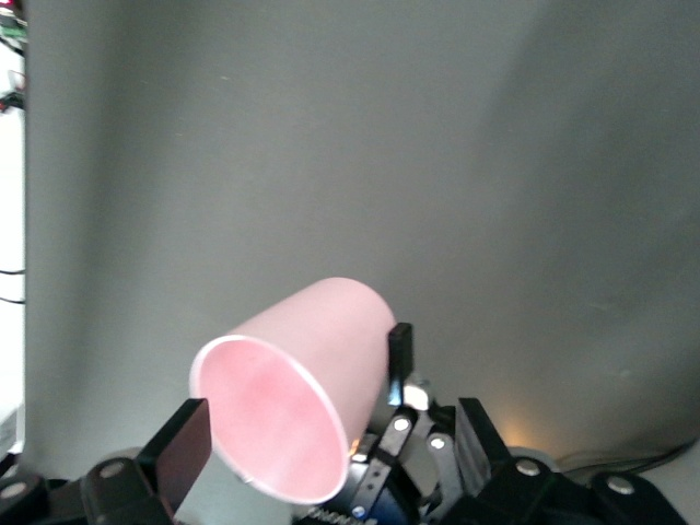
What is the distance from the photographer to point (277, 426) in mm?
242

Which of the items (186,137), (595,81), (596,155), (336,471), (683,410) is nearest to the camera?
(336,471)

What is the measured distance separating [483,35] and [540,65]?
0.230 feet

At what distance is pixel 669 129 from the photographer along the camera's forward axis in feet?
1.541

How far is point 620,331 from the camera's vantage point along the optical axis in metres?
0.609

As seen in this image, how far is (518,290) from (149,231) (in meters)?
0.541

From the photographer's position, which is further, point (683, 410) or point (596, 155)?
point (683, 410)

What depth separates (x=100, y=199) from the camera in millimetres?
603

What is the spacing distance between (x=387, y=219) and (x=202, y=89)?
0.279m

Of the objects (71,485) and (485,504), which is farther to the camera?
(71,485)

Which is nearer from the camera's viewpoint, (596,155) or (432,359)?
(596,155)

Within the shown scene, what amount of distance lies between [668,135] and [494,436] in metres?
0.511

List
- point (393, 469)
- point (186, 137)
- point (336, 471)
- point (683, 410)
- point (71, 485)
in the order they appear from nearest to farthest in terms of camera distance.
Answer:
point (71, 485)
point (336, 471)
point (393, 469)
point (186, 137)
point (683, 410)

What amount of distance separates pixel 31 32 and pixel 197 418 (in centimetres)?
58.5

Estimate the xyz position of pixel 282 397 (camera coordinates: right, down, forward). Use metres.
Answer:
(-0.041, 0.078, 0.247)

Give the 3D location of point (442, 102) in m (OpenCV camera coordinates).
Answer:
(0.103, -0.186, 0.485)

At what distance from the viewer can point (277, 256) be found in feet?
2.021

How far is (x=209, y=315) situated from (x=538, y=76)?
573mm

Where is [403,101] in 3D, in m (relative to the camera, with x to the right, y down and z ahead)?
(0.058, -0.189, 0.489)

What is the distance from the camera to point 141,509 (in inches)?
3.36

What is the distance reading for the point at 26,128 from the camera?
1.843 ft

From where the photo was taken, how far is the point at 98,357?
774 mm

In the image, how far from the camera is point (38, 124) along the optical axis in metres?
0.556
